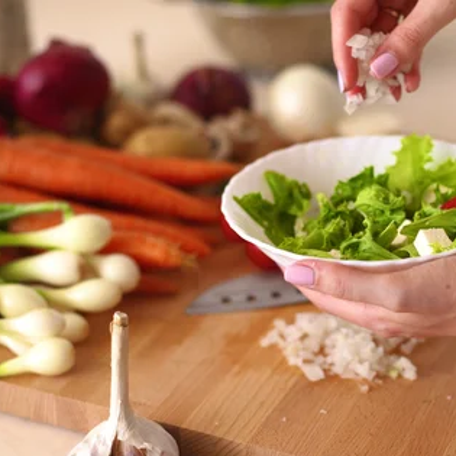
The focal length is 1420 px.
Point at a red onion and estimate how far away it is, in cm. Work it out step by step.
Pixel: (62, 89)
Opposite edges: (15, 107), (107, 71)
Apparent span = sqrt((107 - 15)^2 + (107 - 71)^2) = 99 px
Actual span ≈ 7.7 cm
Depth = focal length * actual span / apparent span = 1420 * 7.7 / 99 = 110.4 cm
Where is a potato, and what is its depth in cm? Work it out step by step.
Pixel: (168, 142)
Opposite edges: (126, 141), (210, 144)
Apparent span = sqrt((210 - 126)^2 + (144 - 141)^2) = 84 px
Actual span ≈ 6.5 cm
Depth = focal length * actual span / apparent span = 1420 * 6.5 / 84 = 109.9 cm
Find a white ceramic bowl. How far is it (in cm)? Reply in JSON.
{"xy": [343, 167], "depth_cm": 95.5}
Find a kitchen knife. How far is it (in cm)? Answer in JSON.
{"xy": [288, 294], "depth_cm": 95.8}
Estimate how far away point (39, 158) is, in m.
1.019
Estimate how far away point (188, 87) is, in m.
1.199
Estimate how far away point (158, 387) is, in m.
0.877
